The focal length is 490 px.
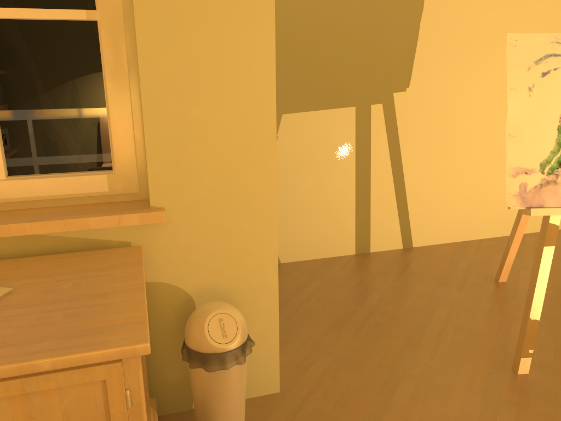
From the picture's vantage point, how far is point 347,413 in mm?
1907

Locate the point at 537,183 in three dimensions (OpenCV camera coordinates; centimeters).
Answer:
(107, -11, 202)

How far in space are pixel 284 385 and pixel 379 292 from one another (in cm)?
109

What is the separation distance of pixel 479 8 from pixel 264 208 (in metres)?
2.57

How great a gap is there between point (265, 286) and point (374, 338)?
84cm

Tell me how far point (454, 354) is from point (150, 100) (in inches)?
69.9

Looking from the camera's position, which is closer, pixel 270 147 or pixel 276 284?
pixel 270 147

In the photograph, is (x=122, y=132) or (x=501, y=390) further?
(x=501, y=390)

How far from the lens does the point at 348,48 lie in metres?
3.20

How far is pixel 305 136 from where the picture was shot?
3.27m

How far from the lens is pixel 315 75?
3182 mm

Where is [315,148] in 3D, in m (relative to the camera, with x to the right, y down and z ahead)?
(0.24, -0.42, 3.31)

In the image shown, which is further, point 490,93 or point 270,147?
point 490,93

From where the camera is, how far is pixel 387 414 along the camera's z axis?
1903 mm

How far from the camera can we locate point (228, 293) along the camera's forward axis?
1.86 metres

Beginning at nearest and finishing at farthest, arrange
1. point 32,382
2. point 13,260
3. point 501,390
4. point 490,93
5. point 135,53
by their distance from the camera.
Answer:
point 32,382, point 13,260, point 135,53, point 501,390, point 490,93

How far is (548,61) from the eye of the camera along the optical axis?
6.56 ft

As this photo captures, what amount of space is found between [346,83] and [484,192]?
1.47m

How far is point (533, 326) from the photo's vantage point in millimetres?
2129

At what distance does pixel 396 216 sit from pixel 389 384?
1.75 metres

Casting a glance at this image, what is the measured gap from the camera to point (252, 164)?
5.77 feet

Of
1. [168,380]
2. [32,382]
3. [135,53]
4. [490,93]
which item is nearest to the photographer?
[32,382]

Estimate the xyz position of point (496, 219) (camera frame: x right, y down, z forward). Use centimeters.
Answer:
(173, 7, 391)
